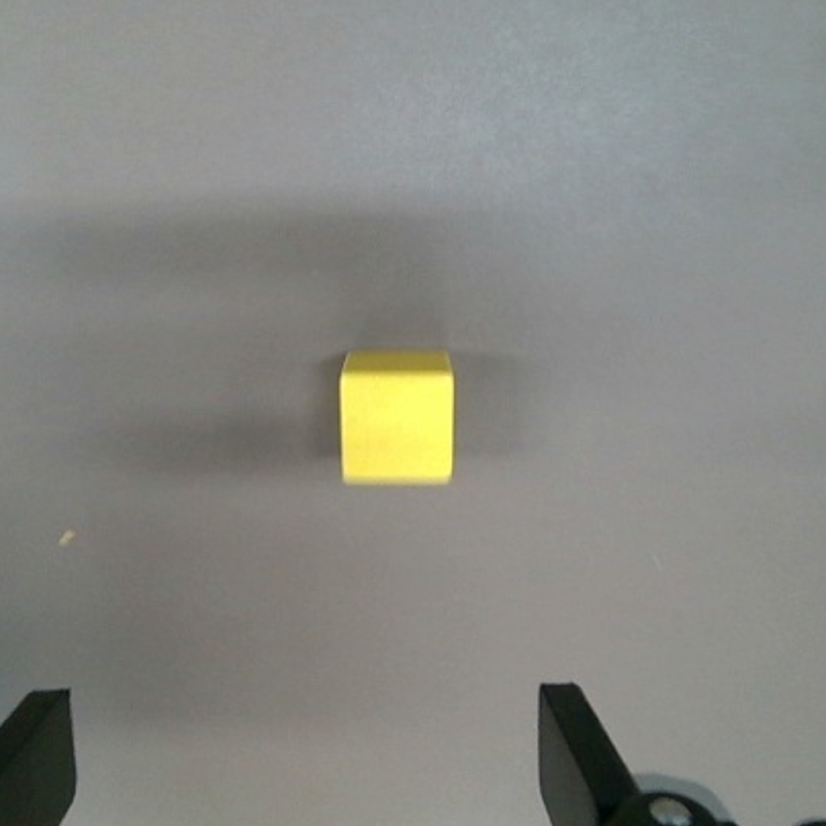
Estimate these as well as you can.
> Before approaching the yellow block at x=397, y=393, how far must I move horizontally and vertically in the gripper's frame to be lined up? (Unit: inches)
To line the gripper up with the yellow block at x=397, y=393 in its own frame, it should move 1.1 in to the right and 1.8 in up.
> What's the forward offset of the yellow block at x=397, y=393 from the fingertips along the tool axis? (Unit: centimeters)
Depth-wise, along the approach, the yellow block at x=397, y=393 lies in front of the fingers by 18.3 cm.
